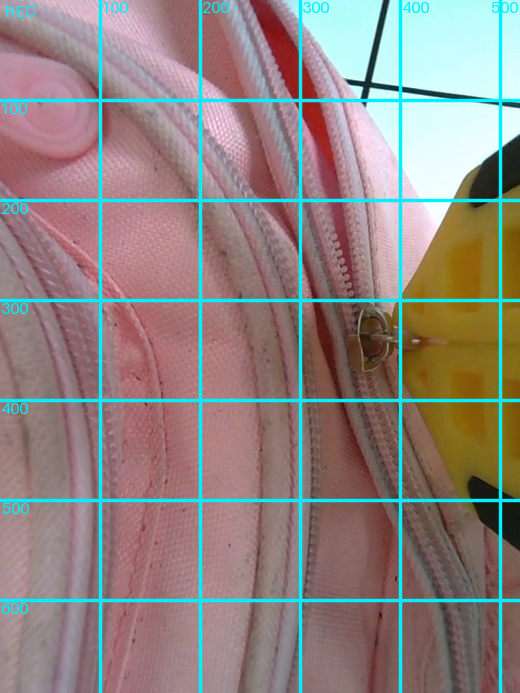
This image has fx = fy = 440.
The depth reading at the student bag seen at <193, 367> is 9.5 cm.
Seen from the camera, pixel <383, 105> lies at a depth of 23.7 cm.
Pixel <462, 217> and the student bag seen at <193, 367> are 5.9 cm apart.
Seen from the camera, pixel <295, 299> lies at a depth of 9.8 cm.
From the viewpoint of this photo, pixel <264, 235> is 9.7 cm away.
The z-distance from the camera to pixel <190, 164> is 9.4 cm.
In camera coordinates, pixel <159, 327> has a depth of 9.5 cm.
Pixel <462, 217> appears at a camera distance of 6.5 cm.
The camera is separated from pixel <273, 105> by 10.3 cm.
